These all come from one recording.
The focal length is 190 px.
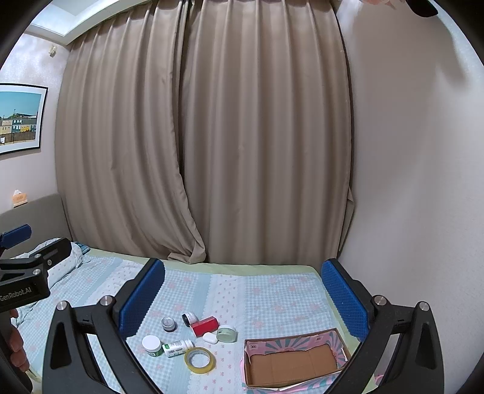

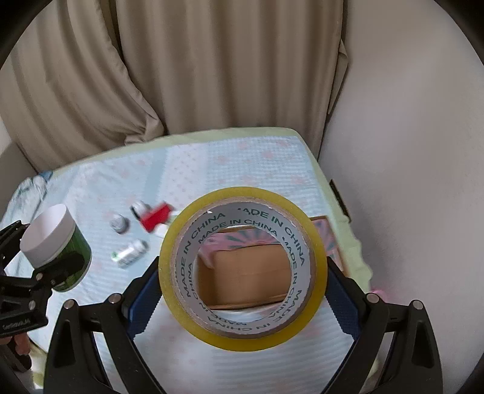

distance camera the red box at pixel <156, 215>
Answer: 506 mm
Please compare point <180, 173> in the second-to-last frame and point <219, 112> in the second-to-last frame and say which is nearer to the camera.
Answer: point <219, 112> in the second-to-last frame
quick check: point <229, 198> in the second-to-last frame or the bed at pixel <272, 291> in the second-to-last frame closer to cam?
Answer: the bed at pixel <272, 291> in the second-to-last frame
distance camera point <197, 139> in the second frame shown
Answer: 777 mm
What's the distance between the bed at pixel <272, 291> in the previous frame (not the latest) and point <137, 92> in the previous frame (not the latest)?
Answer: 1291 mm
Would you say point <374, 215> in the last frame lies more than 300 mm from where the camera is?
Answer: yes
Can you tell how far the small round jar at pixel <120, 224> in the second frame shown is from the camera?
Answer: 495 mm
